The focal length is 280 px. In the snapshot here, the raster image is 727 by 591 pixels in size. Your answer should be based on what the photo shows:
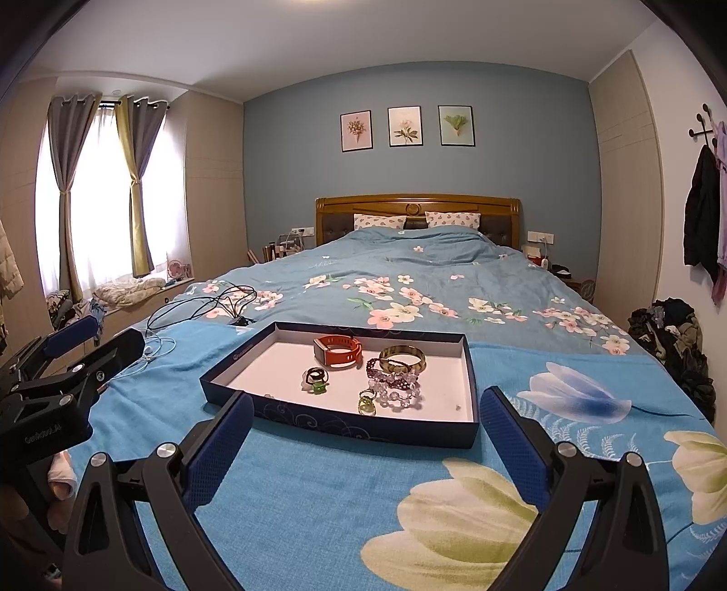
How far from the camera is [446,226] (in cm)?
195.7

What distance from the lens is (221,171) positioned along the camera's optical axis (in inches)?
90.28

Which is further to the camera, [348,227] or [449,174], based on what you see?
[348,227]

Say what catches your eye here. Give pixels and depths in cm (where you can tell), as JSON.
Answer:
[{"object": "green stone", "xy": [320, 389], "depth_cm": 31.2}, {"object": "yellow-green ring", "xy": [367, 403]}, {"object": "gold bangle", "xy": [402, 356]}, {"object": "clear bead bracelet", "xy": [400, 393]}, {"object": "tray", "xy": [346, 425], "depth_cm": 23.7}, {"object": "orange watch", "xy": [339, 351]}]

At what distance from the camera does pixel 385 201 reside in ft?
7.337

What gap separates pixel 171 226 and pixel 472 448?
2894 mm

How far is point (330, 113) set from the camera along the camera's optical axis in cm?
213.8

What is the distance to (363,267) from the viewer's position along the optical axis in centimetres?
110.5

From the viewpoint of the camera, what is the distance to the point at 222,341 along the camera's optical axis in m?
0.434

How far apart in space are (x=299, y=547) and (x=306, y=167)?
9.226 feet

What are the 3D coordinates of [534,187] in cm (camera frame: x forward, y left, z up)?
(185.7, -142.1, 107.2)

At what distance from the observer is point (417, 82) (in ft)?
5.932

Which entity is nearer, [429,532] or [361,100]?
[429,532]

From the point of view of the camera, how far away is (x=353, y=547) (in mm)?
138

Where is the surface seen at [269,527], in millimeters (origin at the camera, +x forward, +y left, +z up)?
(149, 68, -152)

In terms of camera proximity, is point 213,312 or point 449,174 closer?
point 213,312

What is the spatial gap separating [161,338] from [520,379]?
1.990 feet

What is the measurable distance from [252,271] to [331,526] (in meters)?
1.349
